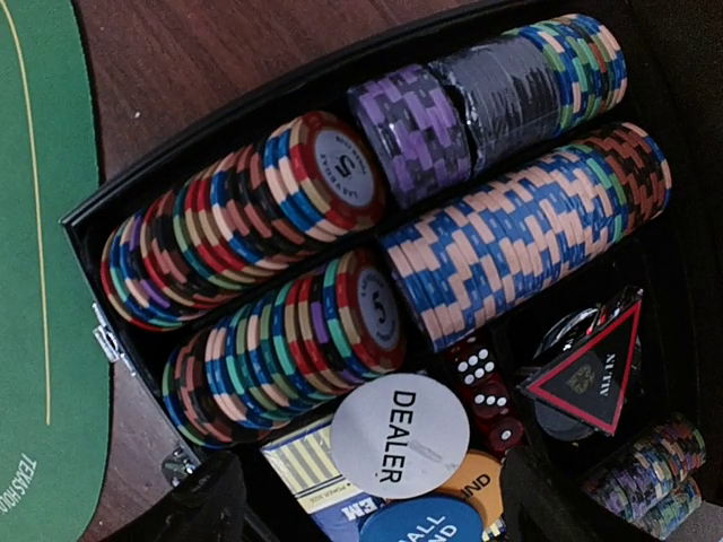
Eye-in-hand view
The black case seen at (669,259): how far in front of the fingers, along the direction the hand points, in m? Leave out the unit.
0.050
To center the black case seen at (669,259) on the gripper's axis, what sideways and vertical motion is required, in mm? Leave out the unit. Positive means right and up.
[+120, +42]
